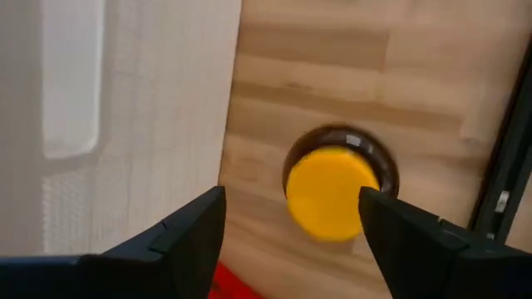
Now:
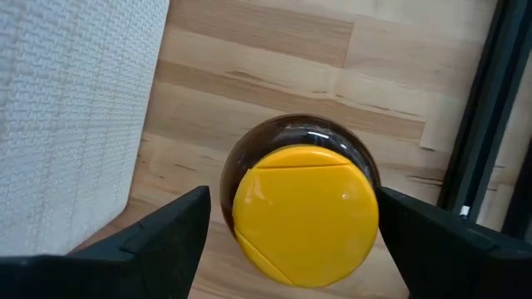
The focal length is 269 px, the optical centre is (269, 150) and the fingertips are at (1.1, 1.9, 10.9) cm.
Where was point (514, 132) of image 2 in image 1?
out of view
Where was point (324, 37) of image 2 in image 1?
[363, 48]
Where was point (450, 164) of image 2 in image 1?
[493, 153]
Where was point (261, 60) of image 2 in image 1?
[311, 73]
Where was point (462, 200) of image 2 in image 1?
[501, 186]
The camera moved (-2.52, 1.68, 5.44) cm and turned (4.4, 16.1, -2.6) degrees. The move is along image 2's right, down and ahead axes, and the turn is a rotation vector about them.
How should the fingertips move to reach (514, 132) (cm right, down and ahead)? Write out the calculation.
In image 1: out of view, so can't triangulate
Depth by eye ≈ 20.5 cm
Right of the camera ≈ 18.9 cm
Down from the camera ≈ -1.4 cm
Offset = (right, down, depth) - fingertips = (18.9, -1.4, 20.5) - (1.1, 1.9, 10.9) = (17.8, -3.3, 9.6) cm
Between the fingers? no
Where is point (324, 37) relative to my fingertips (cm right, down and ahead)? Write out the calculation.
In image 1: (363, 48)
Lens distortion: small
With the camera's turn undone = (363, 48) rotated by (-4.4, -16.1, 2.6) degrees = (286, 78)
Disparity in y = 78 - 37 = 41 px
Pixels from centre = 78 - 150 = -72 px
Depth = (focal length · move down - pixels from centre · move ahead) / disparity = (269 · 1.68 - (-72) · 5.44) / 41 = (451.92 - (-391.68)) / 41 = 843.6 / 41 = 20.6 cm
Right of the camera = (x - centre x) · depth / focal length = (324 - 269) · 20.6 / 269 = 4.2 cm
Down from the camera = (y - centre y) · depth / focal length = (37 - 150) · 20.6 / 269 = -8.7 cm
Offset = (right, down, depth) - fingertips = (4.2, -8.7, 20.6) - (1.1, 1.9, 10.9) = (3.1, -10.6, 9.7) cm
Between the fingers? no
